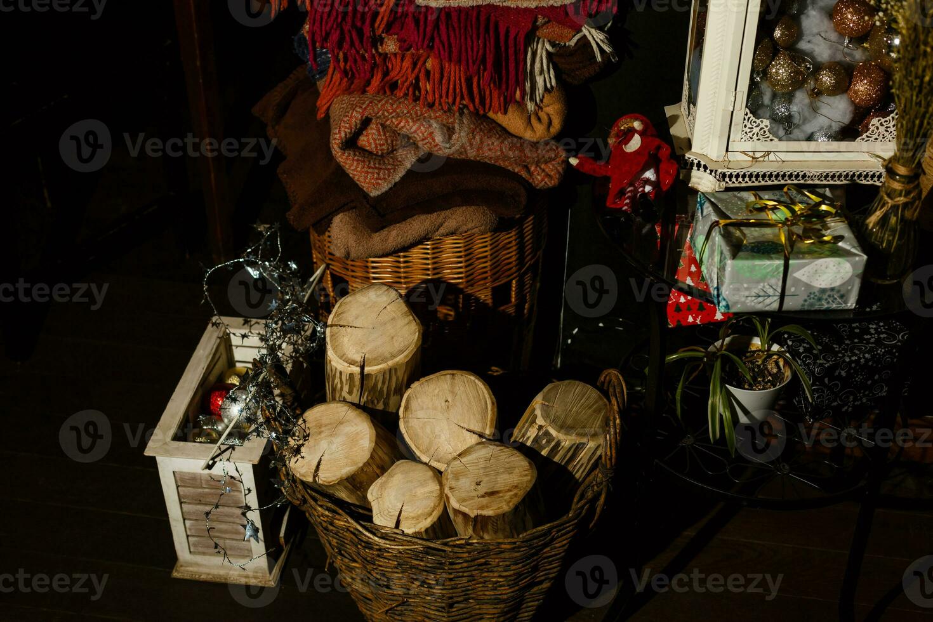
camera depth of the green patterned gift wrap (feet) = 6.0
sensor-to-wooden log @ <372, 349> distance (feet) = 6.6
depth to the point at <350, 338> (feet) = 6.6
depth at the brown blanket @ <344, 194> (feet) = 7.0
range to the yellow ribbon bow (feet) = 6.1
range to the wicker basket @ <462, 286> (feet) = 7.3
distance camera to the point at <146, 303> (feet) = 9.0
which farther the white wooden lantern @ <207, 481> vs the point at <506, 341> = point at <506, 341>
